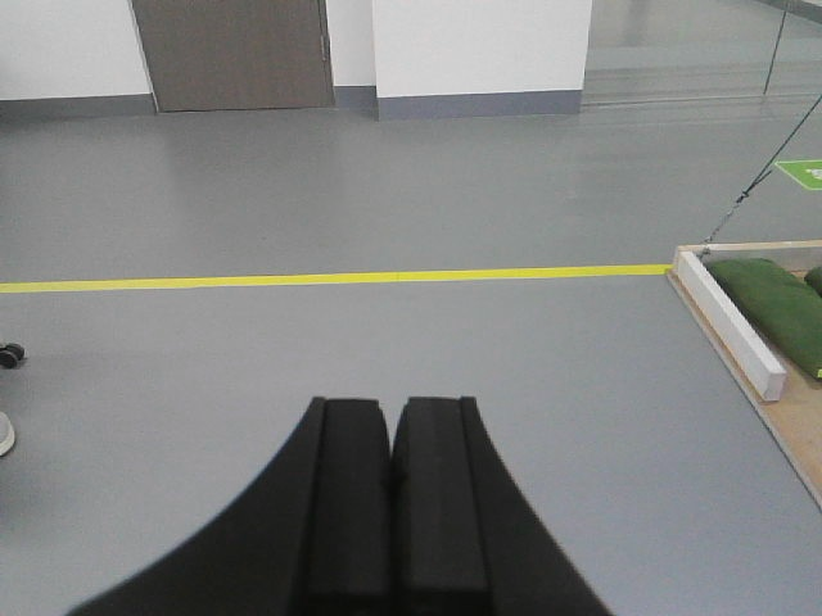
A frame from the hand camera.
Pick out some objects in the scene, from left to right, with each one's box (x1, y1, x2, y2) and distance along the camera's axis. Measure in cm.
brown door: [132, 0, 333, 112]; 313.8 cm
white wooden tray: [669, 240, 822, 508]; 131.5 cm
green cushion: [706, 259, 822, 380]; 145.5 cm
green cushion: [804, 267, 822, 295]; 162.4 cm

